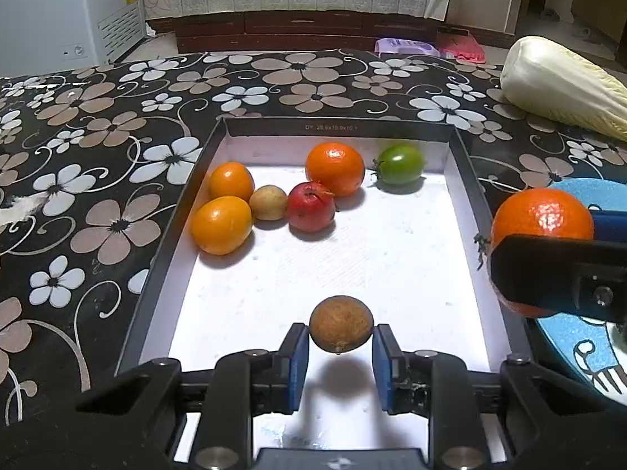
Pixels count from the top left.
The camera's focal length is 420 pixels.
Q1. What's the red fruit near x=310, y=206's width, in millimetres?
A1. 29 mm.

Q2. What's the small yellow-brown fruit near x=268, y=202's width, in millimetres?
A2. 24 mm.

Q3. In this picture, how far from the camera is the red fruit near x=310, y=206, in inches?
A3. 10 in.

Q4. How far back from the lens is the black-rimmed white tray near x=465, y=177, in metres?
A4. 0.26 m.

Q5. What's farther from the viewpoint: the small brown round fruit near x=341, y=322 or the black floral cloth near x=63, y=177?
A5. The black floral cloth.

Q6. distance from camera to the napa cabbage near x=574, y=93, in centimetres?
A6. 37 cm.

